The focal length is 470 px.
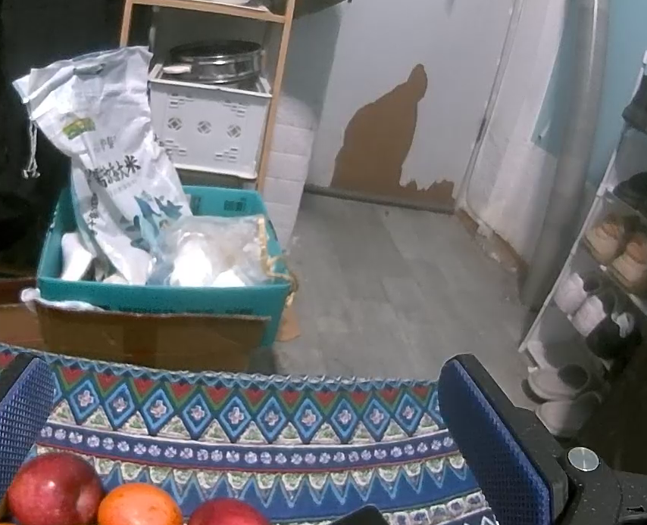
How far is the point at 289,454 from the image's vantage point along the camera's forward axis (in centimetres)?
41.1

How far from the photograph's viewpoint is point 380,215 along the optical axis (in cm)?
179.9

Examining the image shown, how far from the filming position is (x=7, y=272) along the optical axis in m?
0.804

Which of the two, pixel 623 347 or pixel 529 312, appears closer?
pixel 623 347

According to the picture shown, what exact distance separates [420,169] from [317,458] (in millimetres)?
1599

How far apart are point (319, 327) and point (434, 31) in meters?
1.150

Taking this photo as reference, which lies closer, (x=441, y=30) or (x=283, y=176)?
(x=283, y=176)

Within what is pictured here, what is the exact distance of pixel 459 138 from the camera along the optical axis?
5.937 ft

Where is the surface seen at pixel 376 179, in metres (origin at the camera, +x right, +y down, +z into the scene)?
(0.214, -0.327, 1.844)

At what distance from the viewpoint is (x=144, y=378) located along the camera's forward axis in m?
0.413

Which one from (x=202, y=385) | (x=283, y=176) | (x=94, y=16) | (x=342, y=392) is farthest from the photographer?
(x=283, y=176)

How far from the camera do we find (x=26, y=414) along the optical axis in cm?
8.4

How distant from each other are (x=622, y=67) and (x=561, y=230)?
0.560 meters

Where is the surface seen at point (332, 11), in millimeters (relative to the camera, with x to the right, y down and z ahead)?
(40, -599, 1011)

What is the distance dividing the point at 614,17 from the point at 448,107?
2.515ft

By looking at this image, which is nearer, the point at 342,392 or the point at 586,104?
the point at 342,392

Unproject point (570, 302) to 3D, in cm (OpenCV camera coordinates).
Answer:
(64.6, 11.3, 109.6)

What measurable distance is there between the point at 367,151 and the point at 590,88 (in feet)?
2.888

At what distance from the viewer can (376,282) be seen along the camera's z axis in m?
1.398

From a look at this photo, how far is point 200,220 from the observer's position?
62.8 centimetres

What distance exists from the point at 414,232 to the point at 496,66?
75.0cm

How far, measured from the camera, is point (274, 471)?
15.54 inches

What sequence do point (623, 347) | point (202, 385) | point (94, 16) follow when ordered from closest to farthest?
point (202, 385) < point (94, 16) < point (623, 347)
